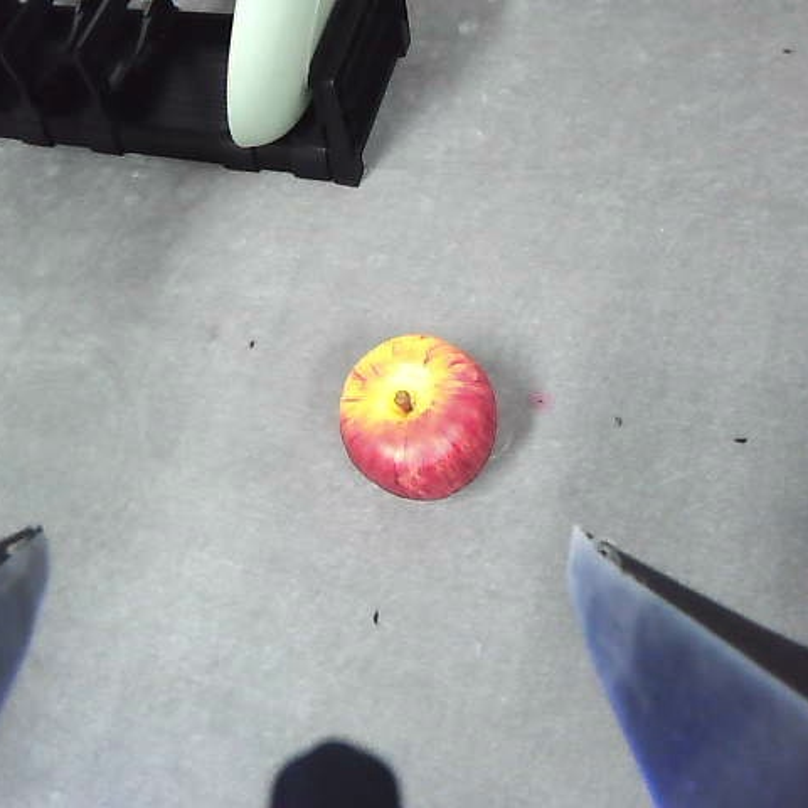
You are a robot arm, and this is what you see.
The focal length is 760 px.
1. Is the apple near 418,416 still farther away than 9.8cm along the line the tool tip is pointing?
Yep.
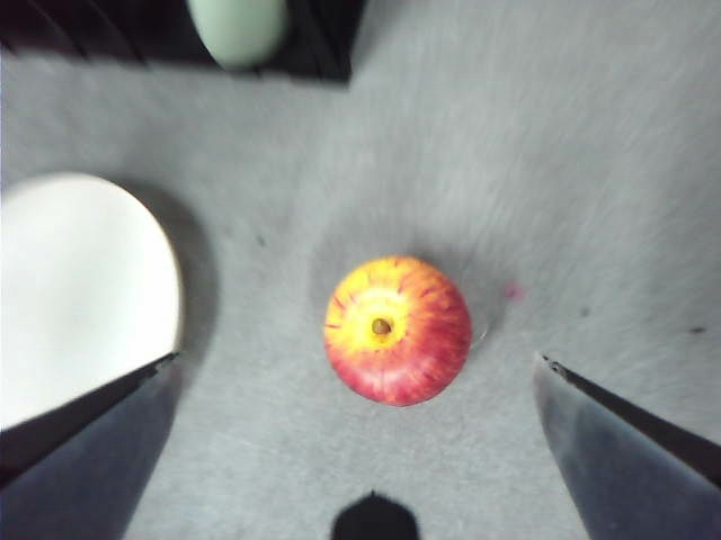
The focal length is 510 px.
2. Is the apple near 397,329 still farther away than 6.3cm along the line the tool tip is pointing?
Yep.
